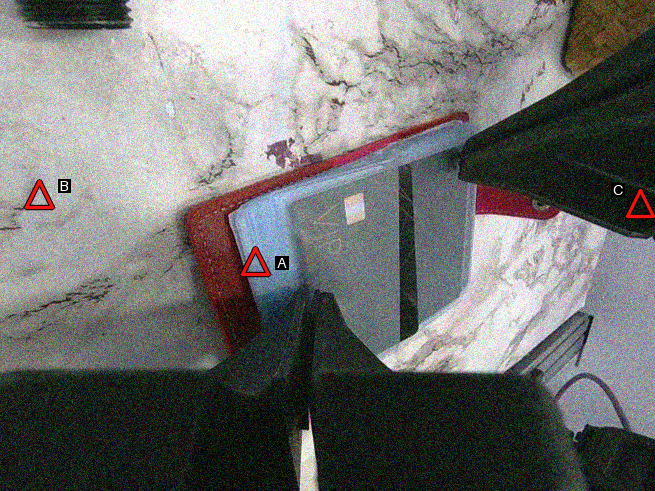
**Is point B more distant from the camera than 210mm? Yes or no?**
No

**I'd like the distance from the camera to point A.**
134mm

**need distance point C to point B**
206mm

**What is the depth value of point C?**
162mm

